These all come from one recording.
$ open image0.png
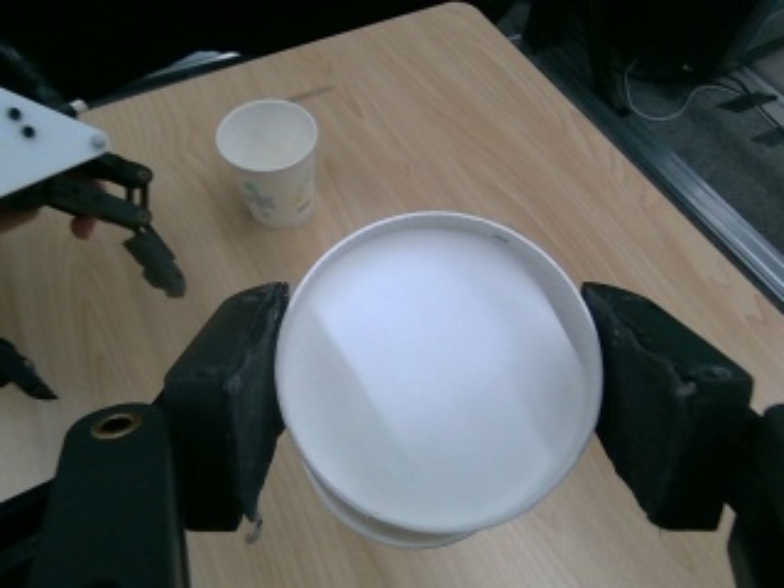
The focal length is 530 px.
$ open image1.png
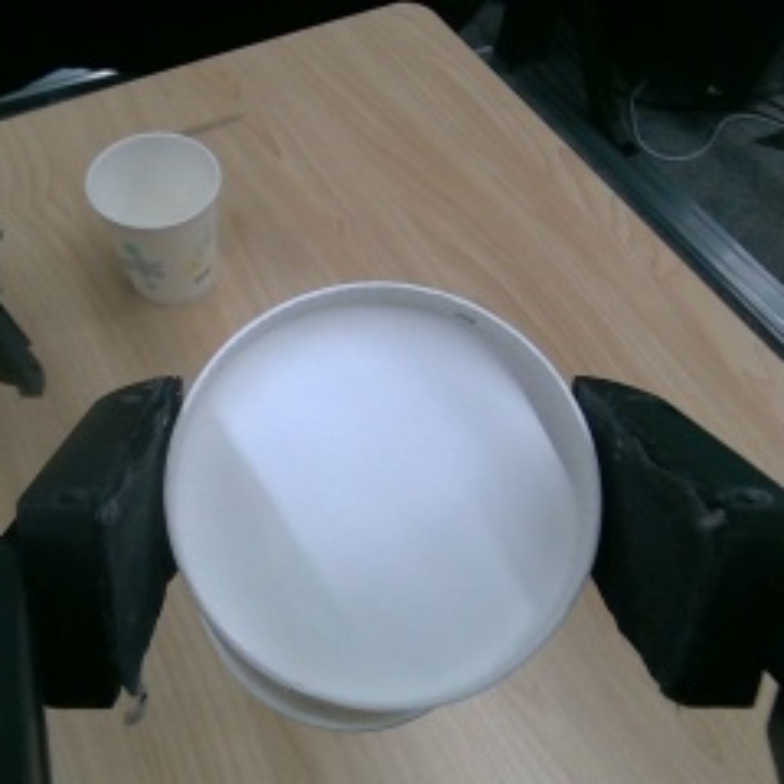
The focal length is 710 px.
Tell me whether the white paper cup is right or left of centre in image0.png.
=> left
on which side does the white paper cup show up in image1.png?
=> left
